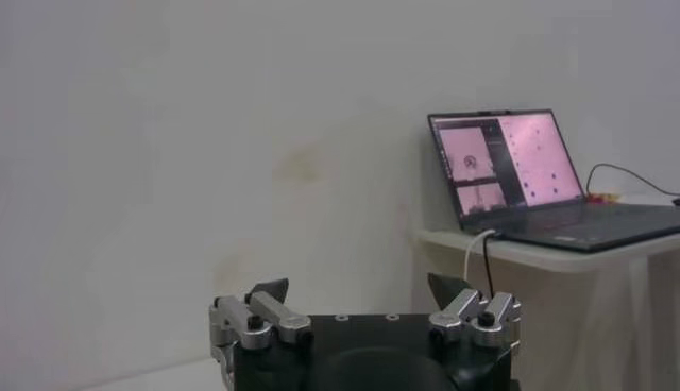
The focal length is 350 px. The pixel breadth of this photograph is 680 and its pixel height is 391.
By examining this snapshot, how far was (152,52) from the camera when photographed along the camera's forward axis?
1.910 feet

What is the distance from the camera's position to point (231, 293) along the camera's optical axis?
630mm

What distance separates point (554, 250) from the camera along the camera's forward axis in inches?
18.81

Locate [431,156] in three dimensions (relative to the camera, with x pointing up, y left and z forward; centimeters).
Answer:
(10.0, -19.6, 77.1)

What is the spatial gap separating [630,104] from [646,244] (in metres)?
0.763

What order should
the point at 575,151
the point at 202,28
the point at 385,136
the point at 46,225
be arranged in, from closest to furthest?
the point at 46,225 → the point at 202,28 → the point at 385,136 → the point at 575,151

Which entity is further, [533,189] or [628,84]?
[628,84]

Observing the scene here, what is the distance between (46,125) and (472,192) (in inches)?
29.64

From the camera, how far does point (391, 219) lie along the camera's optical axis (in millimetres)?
738

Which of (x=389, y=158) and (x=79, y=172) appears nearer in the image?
(x=79, y=172)

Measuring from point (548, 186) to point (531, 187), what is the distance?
0.049 meters

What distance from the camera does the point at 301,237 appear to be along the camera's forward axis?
0.673 m

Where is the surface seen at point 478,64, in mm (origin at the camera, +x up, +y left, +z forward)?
(321, -317, 812)

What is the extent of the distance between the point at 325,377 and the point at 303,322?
31mm

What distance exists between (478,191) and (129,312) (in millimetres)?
684

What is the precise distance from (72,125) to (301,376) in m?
0.617

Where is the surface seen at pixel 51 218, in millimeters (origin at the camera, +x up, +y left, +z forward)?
(-25, 453, 539)

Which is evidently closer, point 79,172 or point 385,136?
point 79,172

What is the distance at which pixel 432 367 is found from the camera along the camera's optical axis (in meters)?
0.126

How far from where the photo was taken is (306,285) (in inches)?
26.65

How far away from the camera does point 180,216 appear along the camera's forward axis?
1.971 ft

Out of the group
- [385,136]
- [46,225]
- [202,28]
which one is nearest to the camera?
[46,225]

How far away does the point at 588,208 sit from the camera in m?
0.711
